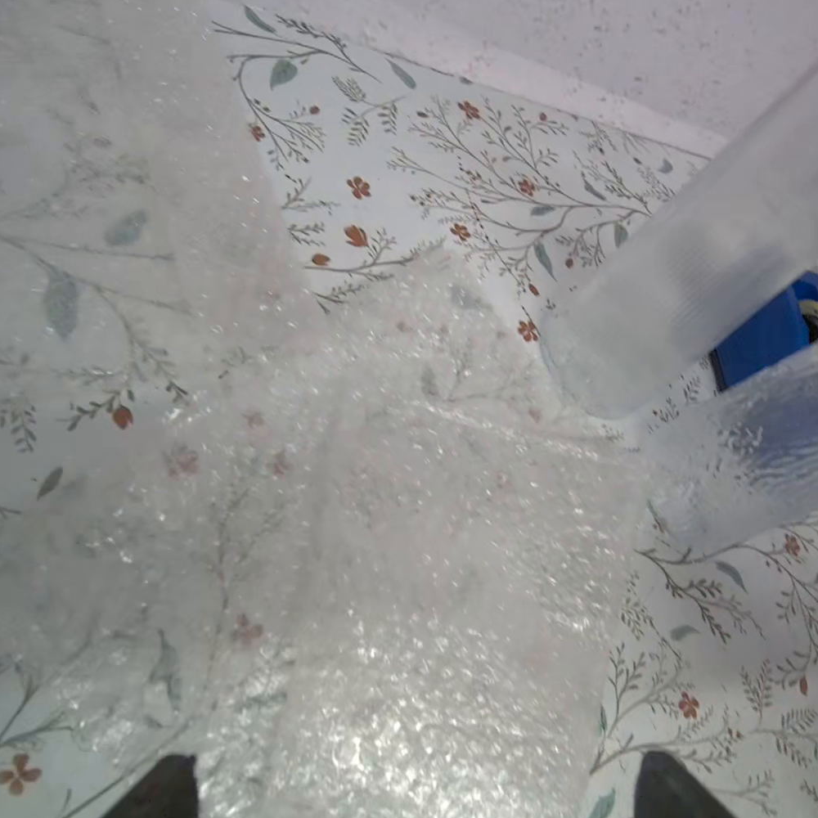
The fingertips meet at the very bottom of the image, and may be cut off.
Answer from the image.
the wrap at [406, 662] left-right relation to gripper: Left
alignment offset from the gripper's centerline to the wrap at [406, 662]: Left by 0.01 meters and down by 0.10 meters
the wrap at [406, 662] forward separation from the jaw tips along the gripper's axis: 0.12 meters
